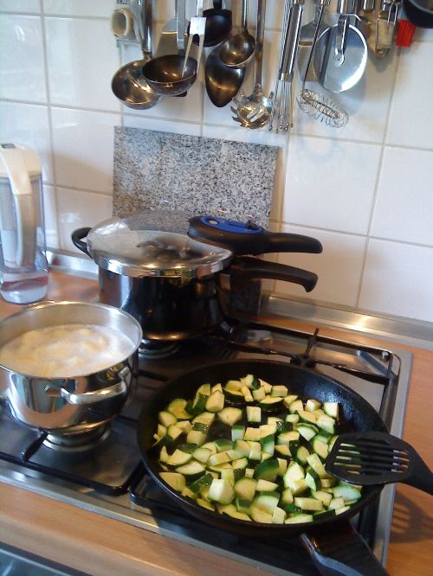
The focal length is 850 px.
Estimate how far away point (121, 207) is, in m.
1.51
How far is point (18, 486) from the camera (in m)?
1.08
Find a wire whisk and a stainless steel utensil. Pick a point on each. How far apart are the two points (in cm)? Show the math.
Wire whisk: at (322, 108), depth: about 130.8 cm
Stainless steel utensil: at (171, 74), depth: about 135.4 cm
Offset in the image plane: about 24.4 cm
Depth offset = 135.4 - 130.8 = 4.6 cm
Distance = sqrt(offset in the image plane^2 + depth offset^2) = sqrt(24.4^2 + 4.6^2) = 24.8 cm
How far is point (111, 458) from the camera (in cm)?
111.5
